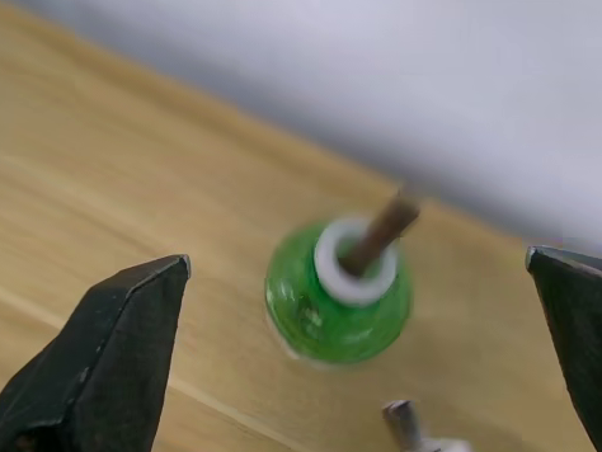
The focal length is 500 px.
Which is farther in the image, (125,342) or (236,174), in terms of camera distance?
(236,174)

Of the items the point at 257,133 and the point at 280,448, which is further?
the point at 257,133

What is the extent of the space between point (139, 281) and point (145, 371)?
0.046 feet

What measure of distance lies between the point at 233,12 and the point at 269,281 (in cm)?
12.7

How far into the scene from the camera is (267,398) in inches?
6.28

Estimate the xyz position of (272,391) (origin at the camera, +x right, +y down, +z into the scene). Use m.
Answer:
(-0.009, 0.053, 0.160)

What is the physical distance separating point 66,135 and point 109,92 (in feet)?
0.081

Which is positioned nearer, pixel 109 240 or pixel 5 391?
pixel 5 391

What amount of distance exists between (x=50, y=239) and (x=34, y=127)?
0.048 meters

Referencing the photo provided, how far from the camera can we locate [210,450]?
0.154 m

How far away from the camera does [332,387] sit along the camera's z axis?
0.160 m

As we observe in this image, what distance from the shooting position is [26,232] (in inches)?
6.99

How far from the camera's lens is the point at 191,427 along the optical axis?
15.6 cm

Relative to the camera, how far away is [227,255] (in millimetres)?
178

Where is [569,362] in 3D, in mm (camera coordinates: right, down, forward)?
(47, 24, 85)

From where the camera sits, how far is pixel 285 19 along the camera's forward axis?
205mm

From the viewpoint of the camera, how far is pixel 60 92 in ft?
0.657

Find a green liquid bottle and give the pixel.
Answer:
(339, 295)

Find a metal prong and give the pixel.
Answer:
(401, 422)
